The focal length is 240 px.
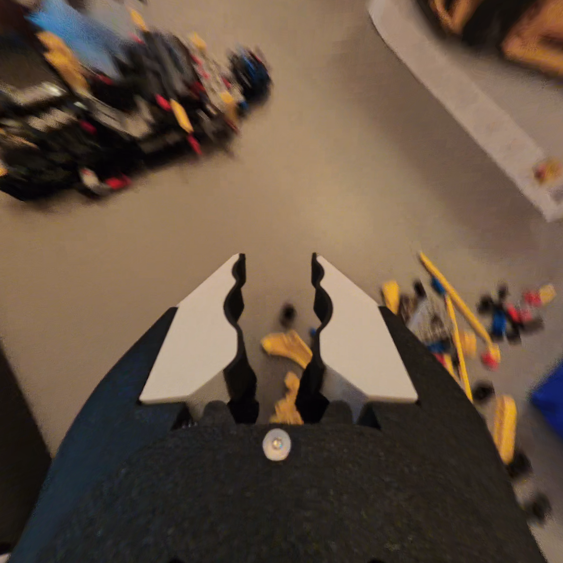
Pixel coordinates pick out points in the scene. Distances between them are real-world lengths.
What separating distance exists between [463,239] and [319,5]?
0.919ft

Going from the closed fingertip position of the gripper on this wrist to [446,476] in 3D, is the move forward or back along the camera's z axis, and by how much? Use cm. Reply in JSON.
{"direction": "back", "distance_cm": 10.4}

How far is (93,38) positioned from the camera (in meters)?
0.23

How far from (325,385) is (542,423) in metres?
0.23

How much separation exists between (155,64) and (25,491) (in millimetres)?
308

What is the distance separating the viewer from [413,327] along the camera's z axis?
17.8 cm

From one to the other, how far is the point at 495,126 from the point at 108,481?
32.7 centimetres

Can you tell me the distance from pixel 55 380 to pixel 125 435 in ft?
0.61

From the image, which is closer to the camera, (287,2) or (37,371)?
(37,371)

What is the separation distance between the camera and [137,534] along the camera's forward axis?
3.9 cm

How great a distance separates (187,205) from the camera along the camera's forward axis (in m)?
0.20

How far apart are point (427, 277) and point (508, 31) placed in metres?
0.19

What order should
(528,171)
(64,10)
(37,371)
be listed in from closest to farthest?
1. (37,371)
2. (528,171)
3. (64,10)

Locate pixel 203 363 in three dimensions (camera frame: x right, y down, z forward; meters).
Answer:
(-0.023, 0.025, 0.071)

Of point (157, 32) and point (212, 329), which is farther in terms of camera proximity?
point (157, 32)

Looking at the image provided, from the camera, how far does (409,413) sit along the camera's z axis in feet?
0.19

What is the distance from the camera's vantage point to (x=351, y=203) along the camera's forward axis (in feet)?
0.69

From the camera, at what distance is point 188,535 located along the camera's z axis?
0.126 ft

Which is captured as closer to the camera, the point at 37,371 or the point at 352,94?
the point at 37,371

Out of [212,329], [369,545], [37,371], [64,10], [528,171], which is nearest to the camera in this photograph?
[369,545]

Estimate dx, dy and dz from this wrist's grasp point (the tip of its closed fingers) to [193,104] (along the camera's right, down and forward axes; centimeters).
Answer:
(-6.8, -12.5, 3.5)

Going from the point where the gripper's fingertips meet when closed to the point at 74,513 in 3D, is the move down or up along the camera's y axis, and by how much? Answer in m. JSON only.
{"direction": "down", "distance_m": 0.057}

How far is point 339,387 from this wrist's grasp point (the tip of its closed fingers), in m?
0.10

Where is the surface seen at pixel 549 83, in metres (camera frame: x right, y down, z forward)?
(0.197, -0.145, 0.173)

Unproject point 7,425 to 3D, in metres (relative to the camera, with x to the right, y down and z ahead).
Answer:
(-0.186, 0.098, 0.161)

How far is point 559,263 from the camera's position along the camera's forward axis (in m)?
0.21

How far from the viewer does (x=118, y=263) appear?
0.639ft
